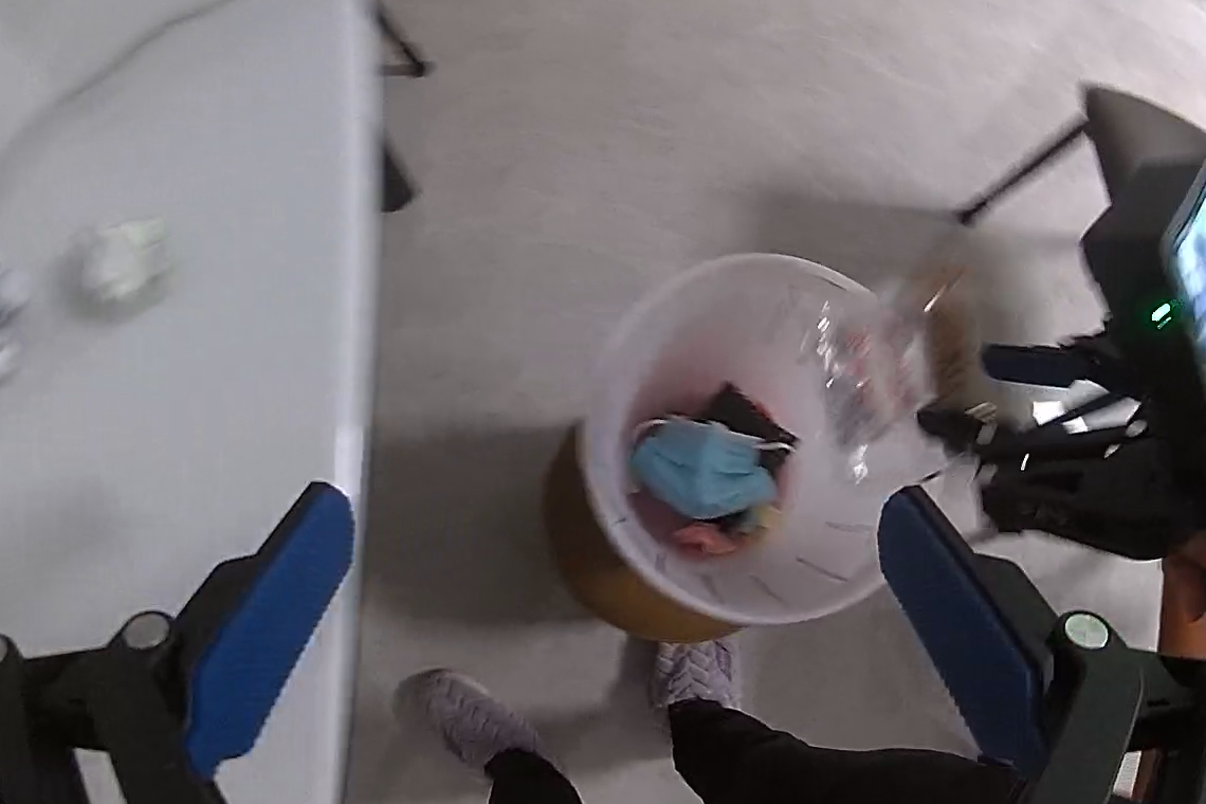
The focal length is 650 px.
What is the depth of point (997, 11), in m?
1.294
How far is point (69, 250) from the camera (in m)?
0.200
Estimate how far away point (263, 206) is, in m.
0.207
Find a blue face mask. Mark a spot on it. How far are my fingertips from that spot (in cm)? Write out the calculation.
Where the fingertips would meet: pixel (611, 492), depth ≈ 13.1 cm
Blue face mask: pixel (699, 469), depth ≈ 57.4 cm
Forward = object depth - fingertip depth = 57.4 - 13.1 = 44.3 cm
Right of the fingertips ≈ 7.8 cm
Down from the fingertips ≈ 9.7 cm
Straight-line distance = sqrt(forward^2 + right^2 + down^2) = sqrt(44.3^2 + 7.8^2 + 9.7^2) = 46.0 cm
